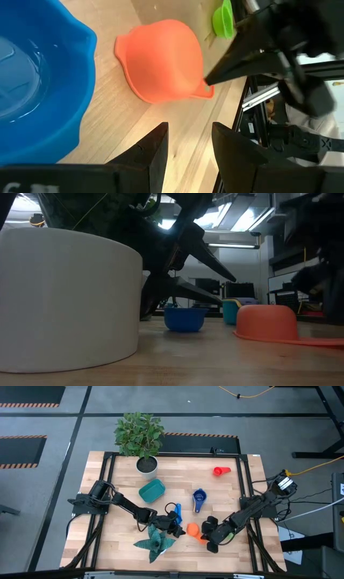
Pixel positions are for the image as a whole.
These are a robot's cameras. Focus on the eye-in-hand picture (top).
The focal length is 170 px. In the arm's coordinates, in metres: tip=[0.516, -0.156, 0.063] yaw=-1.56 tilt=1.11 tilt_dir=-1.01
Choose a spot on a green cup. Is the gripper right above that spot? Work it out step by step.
Green cup: pixel (223, 19)
Going straight down, the gripper lands at: (126, 127)
Error right in the picture ≈ 0.160 m
Error up in the picture ≈ 0.166 m
Picture right, in the arm's axes = (cos(yaw), sin(yaw)) = (cos(-1.56), sin(-1.56)) = (0.011, -1.000)
Picture up, in the arm's axes = (-sin(yaw), cos(yaw)) = (1.000, 0.011)
Move = error right * picture right + error up * picture up = 0.160 * (0.011, -1.000) + 0.166 * (1.000, 0.011) = (0.168, -0.158) m
New position = tip + move = (0.516, -0.156) + (0.168, -0.158) = (0.684, -0.314) m
Length of the move = sqrt(0.168^2 + (-0.158)^2) = 0.231 m
Lined up (within 0.02 m)? 0.231 >= 0.02, so no
